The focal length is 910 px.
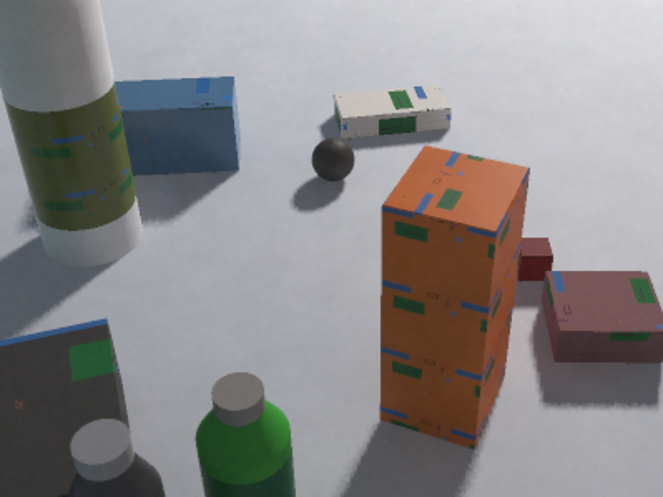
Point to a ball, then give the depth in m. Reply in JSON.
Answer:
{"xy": [333, 160], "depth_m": 0.882}

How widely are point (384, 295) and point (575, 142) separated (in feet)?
1.501

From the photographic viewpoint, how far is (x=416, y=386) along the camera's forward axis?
0.625m

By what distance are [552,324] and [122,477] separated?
371 mm

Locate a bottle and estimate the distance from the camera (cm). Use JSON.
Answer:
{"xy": [246, 467], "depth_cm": 52.7}

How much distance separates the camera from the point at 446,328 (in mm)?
582

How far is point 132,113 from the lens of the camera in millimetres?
885

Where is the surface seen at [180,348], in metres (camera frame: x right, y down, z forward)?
(-0.119, 0.079, 0.729)

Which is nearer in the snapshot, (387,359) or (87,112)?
(387,359)

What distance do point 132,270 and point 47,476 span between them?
0.283 metres

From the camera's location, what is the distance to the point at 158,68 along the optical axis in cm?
111.6

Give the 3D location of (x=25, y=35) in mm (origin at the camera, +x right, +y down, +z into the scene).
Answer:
(-224, -156, 680)

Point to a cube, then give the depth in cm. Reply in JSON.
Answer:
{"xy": [534, 258], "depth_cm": 76.5}

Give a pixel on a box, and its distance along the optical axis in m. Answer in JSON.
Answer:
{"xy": [37, 436], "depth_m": 0.575}

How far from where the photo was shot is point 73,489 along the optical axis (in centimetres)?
48.5

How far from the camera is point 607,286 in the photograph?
722 mm

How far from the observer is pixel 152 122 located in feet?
2.924

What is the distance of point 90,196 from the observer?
2.535 feet

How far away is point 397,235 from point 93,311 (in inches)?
12.76
